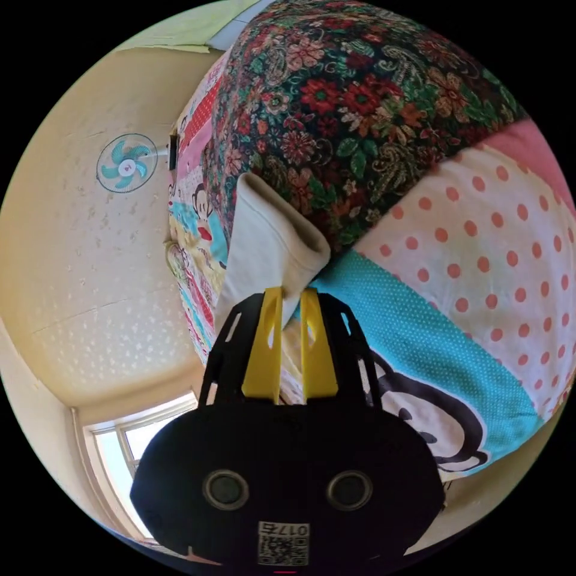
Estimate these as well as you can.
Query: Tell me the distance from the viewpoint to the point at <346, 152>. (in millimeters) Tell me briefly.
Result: The point at <346, 152> lies at roughly 87 mm from the camera.
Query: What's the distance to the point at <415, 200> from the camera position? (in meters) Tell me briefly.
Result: The point at <415, 200> appears at a camera distance of 0.081 m.
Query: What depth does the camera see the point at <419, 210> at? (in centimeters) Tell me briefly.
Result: Measured from the camera, the point at <419, 210> is 8.2 cm away.
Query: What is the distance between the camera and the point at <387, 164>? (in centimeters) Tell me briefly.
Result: The distance between the lens and the point at <387, 164> is 7.8 cm.
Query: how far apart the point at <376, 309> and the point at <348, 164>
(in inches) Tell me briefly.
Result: The point at <348, 164> lies at a distance from the point at <376, 309> of about 4.5 in.
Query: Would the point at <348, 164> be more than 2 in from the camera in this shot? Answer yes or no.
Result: yes
